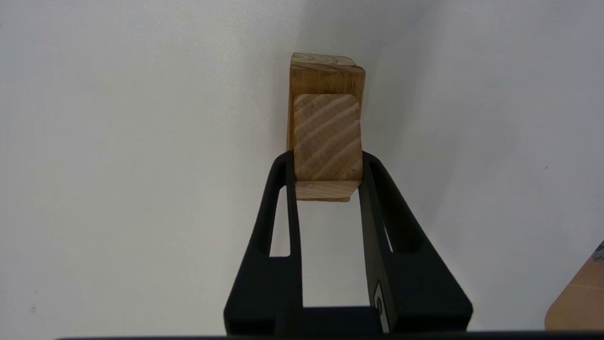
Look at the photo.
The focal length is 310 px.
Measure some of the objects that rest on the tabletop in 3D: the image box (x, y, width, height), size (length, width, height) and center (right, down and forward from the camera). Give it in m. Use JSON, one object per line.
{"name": "brown cardboard object", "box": [287, 53, 78, 149], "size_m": [0.054, 0.029, 0.067], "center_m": [0.010, -0.023, 0.137]}

